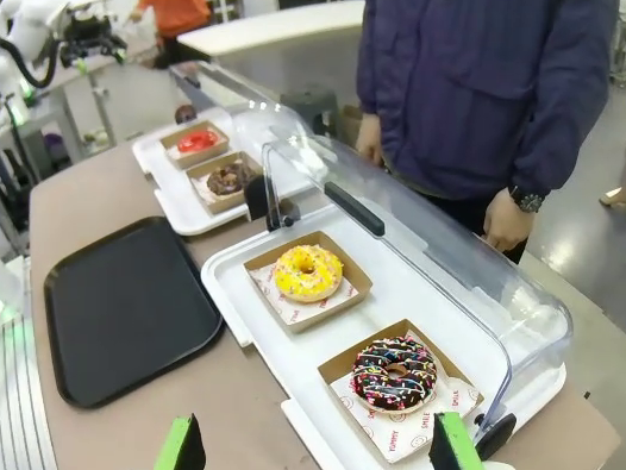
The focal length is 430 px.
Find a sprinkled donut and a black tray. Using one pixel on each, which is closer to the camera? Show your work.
Sprinkled donut: pixel (393, 371), depth ~ 45.9 cm
Black tray: pixel (131, 308), depth ~ 59.4 cm
Comparison: 45.9 < 59.4
Answer: sprinkled donut
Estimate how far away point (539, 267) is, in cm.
177.3
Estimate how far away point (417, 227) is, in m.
0.396
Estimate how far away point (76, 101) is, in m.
2.480
